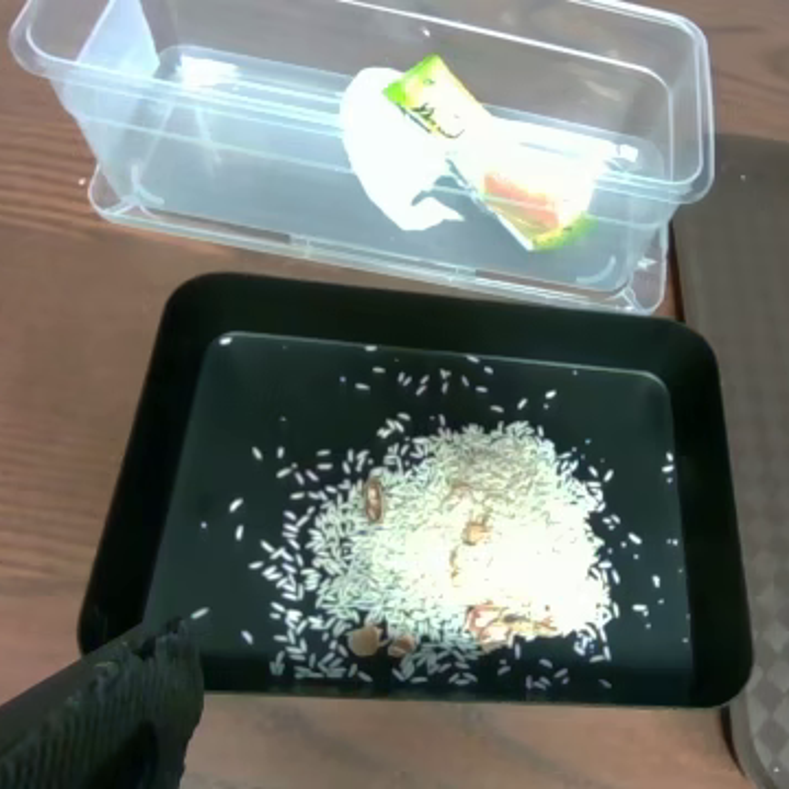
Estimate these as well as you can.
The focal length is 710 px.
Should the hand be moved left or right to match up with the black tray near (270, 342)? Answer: Left for the black tray near (270, 342).
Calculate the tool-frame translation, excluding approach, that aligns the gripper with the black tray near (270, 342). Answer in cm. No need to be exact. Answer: Shift 12 cm to the left and 7 cm down.
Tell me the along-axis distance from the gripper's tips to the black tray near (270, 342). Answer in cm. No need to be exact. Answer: About 27 cm, forward only.
